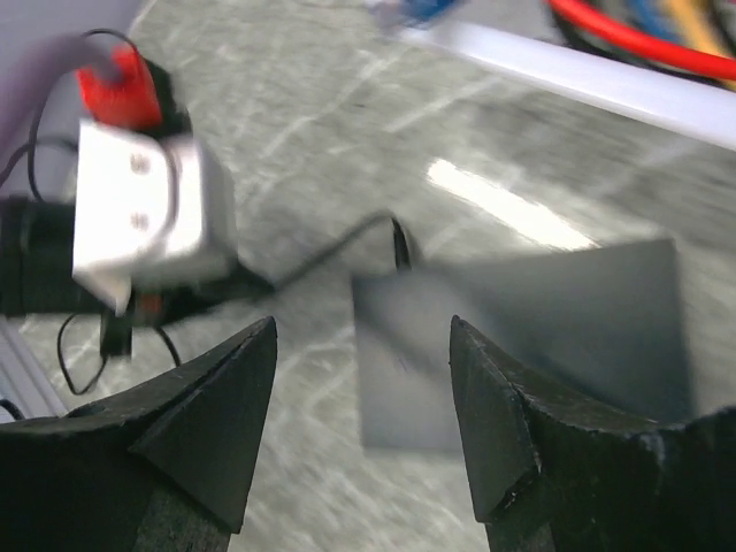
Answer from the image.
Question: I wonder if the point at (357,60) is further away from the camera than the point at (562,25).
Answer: yep

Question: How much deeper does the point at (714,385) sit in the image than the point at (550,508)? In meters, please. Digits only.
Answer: 0.136

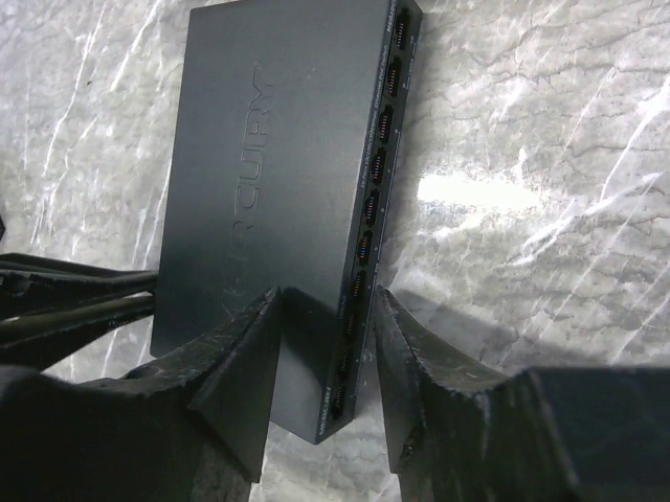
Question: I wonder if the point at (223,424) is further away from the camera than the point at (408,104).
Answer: nope

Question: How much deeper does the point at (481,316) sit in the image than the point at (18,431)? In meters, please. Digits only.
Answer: 0.104

